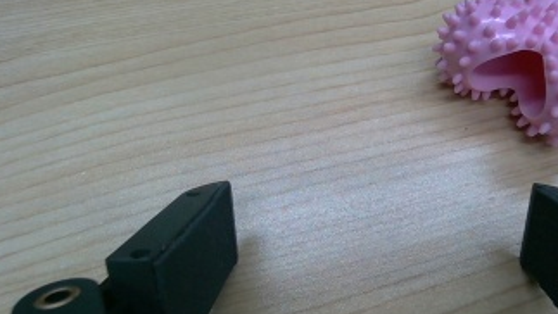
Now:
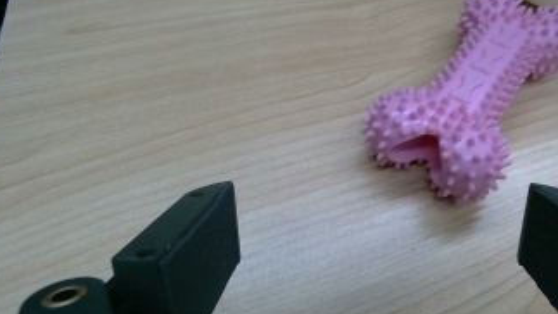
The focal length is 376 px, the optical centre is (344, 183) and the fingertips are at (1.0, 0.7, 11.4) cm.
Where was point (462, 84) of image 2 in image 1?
out of view
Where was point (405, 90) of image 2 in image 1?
out of view
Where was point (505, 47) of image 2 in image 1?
out of view
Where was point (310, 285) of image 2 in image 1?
[359, 233]
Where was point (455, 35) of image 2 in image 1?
out of view
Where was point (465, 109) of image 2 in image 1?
out of view
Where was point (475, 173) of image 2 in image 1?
out of view
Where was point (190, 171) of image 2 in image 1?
[214, 87]
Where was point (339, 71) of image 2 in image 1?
out of view
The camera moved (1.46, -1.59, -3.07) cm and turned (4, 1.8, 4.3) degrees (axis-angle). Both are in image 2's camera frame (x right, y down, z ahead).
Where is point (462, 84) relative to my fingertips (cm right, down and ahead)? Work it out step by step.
Same point in image 1: out of view, so can't triangulate
Estimated depth ≈ 14.9 cm
Right of the camera = (x − centre x) × depth ÷ focal length = (462 − 344) × 14.9 ÷ 376 = 4.7 cm
Down from the camera = (y − centre y) × depth ÷ focal length = (84 − 183) × 14.9 ÷ 376 = -3.9 cm
Offset = (right, down, depth) − fingertips = (4.7, -3.9, 14.9) − (1.0, 0.7, 11.4) = (3.7, -4.6, 3.5) cm
Would the fingertips close on that exact spot? no
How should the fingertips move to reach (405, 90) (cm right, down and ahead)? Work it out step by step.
Same point in image 1: out of view, so can't triangulate
Estimated depth ≈ 14.7 cm
Right of the camera = (x − centre x) × depth ÷ focal length = (405 − 344) × 14.7 ÷ 376 = 2.4 cm
Down from the camera = (y − centre y) × depth ÷ focal length = (90 − 183) × 14.7 ÷ 376 = -3.6 cm
Offset = (right, down, depth) − fingertips = (2.4, -3.6, 14.7) − (1.0, 0.7, 11.4) = (1.4, -4.3, 3.3) cm
Would the fingertips close on that exact spot? no
